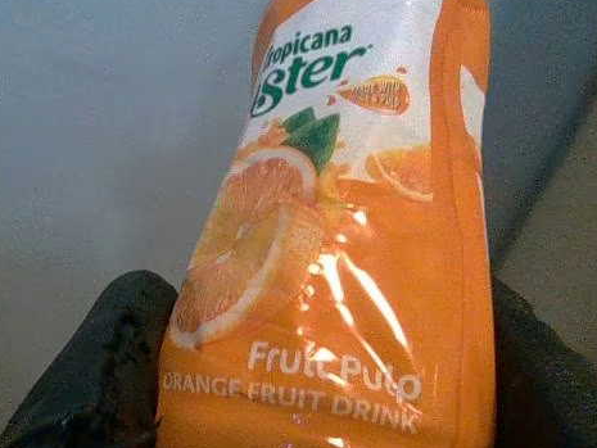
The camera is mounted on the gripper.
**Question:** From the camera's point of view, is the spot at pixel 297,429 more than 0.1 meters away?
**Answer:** no

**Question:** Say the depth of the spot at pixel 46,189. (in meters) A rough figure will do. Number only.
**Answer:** 0.41

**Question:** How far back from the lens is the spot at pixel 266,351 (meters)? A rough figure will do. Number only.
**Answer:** 0.07

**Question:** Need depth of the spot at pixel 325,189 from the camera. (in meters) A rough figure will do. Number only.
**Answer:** 0.08

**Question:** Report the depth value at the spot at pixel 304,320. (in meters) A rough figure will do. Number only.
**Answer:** 0.07

